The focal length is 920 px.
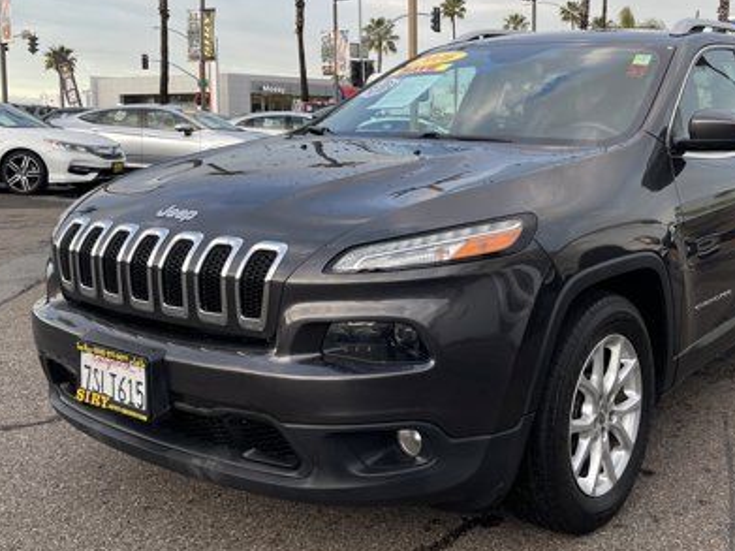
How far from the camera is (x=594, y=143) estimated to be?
3.29 metres

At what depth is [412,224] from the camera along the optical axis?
259 centimetres

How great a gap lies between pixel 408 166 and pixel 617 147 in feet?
2.52

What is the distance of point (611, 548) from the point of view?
298 cm

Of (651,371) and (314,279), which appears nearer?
(314,279)

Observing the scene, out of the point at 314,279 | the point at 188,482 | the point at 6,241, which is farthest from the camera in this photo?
the point at 6,241

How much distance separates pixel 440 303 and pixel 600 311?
2.25ft

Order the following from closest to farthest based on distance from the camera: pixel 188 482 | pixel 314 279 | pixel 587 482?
pixel 314 279 → pixel 587 482 → pixel 188 482

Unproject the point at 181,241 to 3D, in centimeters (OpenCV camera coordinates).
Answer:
(-55, -10, 280)

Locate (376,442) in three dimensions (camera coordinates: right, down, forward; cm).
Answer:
(3, 47, 261)

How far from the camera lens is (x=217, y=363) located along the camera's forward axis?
2.64m

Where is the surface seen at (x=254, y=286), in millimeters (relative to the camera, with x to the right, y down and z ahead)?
(-311, 30, 2624)

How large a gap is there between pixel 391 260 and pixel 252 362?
1.55ft

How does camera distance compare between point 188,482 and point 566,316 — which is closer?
point 566,316

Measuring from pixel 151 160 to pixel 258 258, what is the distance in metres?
14.7

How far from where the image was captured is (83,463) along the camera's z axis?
3.80m

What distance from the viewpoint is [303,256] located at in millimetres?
2576

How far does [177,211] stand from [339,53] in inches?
1665

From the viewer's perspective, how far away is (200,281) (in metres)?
2.71

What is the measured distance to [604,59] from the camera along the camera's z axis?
3801 mm

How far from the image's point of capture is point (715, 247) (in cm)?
359

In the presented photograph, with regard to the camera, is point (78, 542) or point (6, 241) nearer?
point (78, 542)

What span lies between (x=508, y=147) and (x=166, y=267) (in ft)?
4.34
